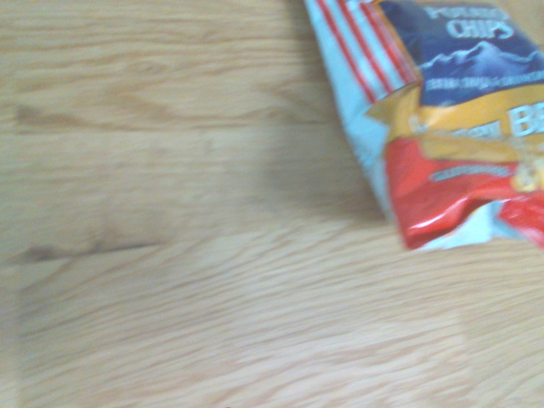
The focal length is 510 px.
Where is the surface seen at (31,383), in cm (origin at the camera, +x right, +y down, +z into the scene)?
(-8.9, 6.8, 19.1)

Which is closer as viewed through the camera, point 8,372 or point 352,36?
point 8,372

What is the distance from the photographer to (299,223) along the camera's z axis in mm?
253

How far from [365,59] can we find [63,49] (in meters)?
0.141

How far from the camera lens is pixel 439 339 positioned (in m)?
0.263

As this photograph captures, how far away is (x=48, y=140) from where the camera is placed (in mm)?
219

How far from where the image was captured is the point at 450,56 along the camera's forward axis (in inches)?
9.71

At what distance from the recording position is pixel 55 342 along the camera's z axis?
19.8 centimetres

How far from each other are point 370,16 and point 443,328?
0.163m

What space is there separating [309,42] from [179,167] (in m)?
0.108

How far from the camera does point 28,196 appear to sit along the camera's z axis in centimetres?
21.0

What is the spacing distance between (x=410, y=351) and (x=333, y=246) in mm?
63

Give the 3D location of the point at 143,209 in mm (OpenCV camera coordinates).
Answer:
(-57, 5, 226)

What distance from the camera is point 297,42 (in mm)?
283

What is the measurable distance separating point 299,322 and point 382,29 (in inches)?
5.81

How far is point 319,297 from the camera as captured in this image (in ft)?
0.802

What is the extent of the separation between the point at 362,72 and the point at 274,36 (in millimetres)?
55

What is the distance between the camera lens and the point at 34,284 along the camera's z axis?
202mm

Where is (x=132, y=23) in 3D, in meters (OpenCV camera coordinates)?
(-0.068, -0.084, 0.249)

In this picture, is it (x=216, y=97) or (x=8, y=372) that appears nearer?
(x=8, y=372)
